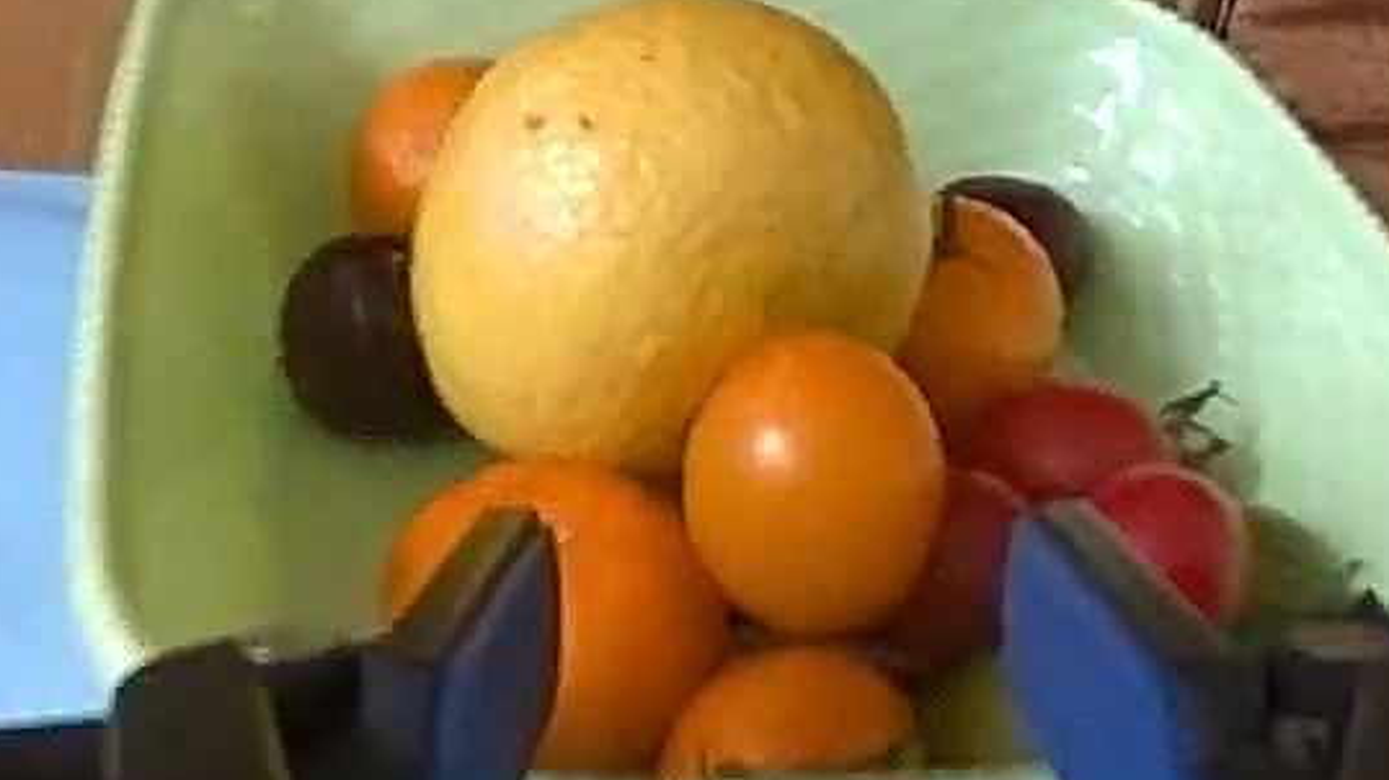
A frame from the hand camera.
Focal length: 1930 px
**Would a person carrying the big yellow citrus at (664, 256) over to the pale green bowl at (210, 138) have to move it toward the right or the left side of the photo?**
left

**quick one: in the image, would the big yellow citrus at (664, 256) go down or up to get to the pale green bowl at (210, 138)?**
up

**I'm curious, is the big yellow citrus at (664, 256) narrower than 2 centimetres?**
nope

